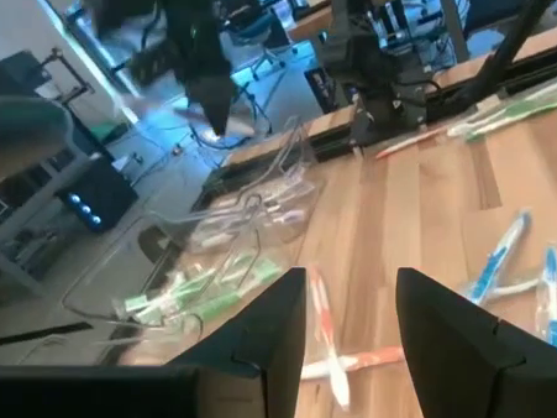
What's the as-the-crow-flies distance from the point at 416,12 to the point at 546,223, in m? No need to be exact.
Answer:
Approx. 2.75m.
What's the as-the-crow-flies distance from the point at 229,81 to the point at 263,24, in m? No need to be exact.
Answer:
Approx. 3.77m.
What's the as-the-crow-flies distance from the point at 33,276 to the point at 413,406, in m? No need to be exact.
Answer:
Approx. 3.87m.
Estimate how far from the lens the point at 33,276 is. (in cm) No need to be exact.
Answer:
Approx. 350cm.
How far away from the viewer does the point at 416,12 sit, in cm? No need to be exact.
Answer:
Approx. 264cm.
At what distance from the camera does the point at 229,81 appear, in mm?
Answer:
Approx. 442mm.
